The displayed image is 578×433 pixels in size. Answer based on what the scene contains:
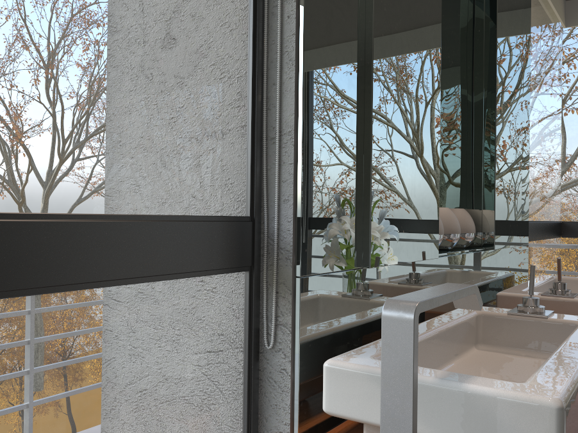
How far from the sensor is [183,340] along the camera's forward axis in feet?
16.3

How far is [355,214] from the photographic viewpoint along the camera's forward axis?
3.65ft

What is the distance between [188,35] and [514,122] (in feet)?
12.3

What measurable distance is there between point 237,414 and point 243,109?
2.55 metres

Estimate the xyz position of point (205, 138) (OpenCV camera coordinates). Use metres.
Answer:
(-0.77, -0.72, 5.23)

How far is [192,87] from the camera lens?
5.16 m

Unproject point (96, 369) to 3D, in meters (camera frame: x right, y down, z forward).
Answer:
(-17.65, 14.01, 52.19)

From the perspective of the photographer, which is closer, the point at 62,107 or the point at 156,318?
the point at 156,318

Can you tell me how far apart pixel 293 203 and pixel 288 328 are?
21 centimetres

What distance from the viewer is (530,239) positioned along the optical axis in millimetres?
2558

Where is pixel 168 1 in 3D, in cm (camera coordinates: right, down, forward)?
(-108, -193, 508)

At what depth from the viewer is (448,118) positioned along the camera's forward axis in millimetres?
1999

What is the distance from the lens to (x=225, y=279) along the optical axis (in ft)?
16.1

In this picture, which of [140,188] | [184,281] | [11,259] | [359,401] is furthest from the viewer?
[140,188]

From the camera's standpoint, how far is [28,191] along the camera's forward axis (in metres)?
2.81

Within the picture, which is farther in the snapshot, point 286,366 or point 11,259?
point 286,366

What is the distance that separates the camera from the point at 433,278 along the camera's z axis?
1474mm

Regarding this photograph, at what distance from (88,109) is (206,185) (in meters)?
15.2

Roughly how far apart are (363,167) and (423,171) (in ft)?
0.93

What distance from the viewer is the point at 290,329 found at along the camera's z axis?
0.95m

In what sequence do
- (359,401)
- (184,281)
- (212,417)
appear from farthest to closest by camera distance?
(184,281), (212,417), (359,401)

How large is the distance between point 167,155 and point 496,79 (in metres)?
3.87

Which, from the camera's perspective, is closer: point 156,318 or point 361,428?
point 361,428
